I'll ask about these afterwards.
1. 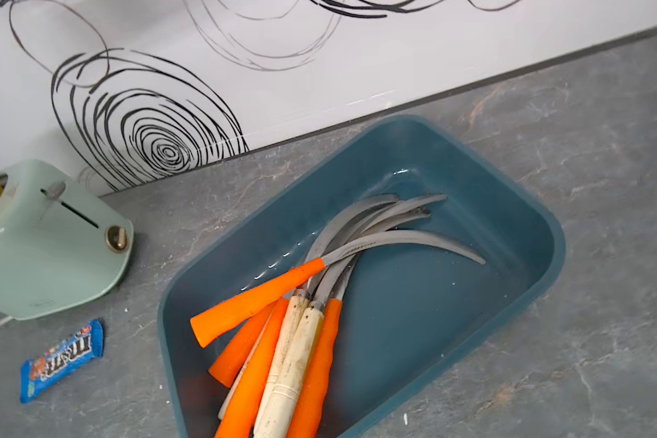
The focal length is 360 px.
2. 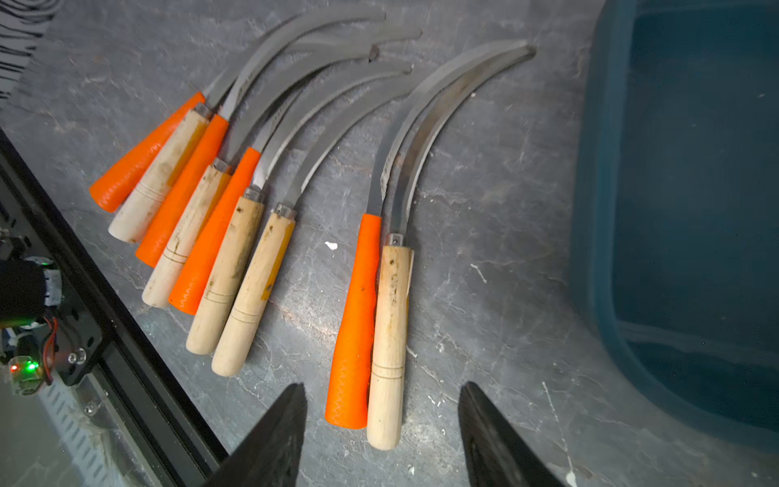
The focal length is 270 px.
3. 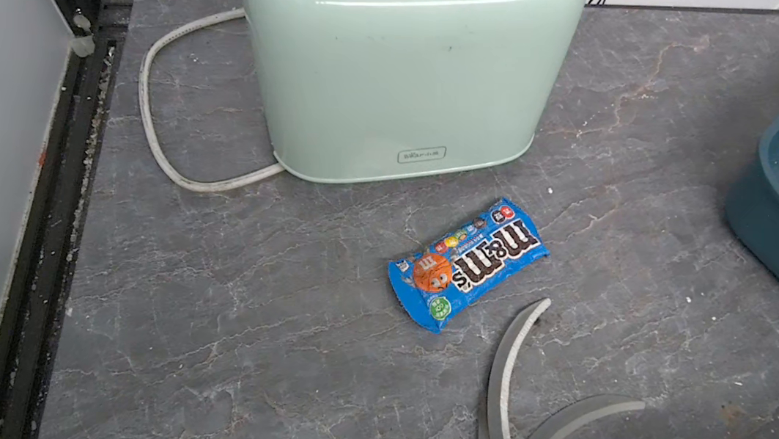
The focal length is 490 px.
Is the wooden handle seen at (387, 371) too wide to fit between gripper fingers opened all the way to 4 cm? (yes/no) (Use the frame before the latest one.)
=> no
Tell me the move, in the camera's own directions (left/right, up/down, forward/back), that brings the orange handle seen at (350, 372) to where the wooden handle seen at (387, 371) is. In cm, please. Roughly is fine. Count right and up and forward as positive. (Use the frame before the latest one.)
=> (3, 1, -1)
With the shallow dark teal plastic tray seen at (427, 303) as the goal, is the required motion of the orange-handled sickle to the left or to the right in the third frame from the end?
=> right
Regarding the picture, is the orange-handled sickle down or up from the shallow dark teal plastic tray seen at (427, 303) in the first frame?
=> down
